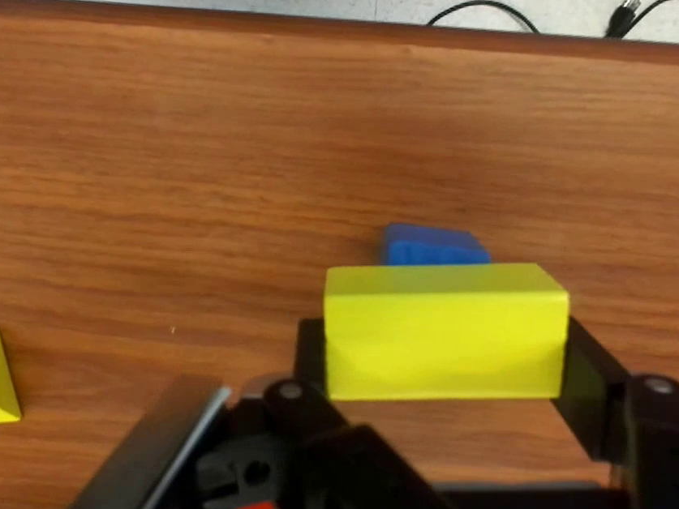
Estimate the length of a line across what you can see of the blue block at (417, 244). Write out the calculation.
Real size ≈ 3.1 cm
Edge pixels: (383, 244), (481, 244)
Size in pixels = 481 - 383 = 98 px
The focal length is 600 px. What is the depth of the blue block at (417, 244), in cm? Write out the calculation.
Depth = focal length · real size / size in pixels = 600 · 3.1 / 98 = 19.0 cm
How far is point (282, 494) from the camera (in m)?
0.120
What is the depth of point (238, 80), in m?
0.194
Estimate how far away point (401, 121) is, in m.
0.195
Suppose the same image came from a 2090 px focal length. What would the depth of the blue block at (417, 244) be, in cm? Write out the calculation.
Depth = focal length · real size / size in pixels = 2090 · 3.1 / 98 = 66.1 cm
